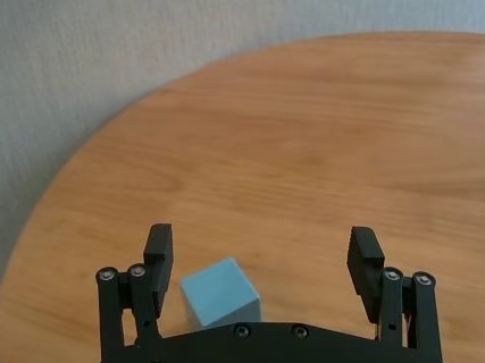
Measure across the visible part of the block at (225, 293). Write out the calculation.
Actual span ~ 3.3 cm
Edge pixels: (186, 305), (253, 286)
Span in the image = sqrt((253 - 186)**2 + (305 - 286)**2) = 70 px
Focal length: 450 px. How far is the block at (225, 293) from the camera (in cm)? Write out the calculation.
Distance from the camera = focal length * actual span / span in the image = 450 * 3.3 / 70 = 21.2 cm
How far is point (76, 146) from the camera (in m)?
0.437
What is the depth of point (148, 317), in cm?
12.5
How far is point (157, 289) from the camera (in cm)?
13.9
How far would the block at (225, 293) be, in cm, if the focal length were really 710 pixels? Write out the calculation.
Distance from the camera = focal length * actual span / span in the image = 710 * 3.3 / 70 = 33.5 cm
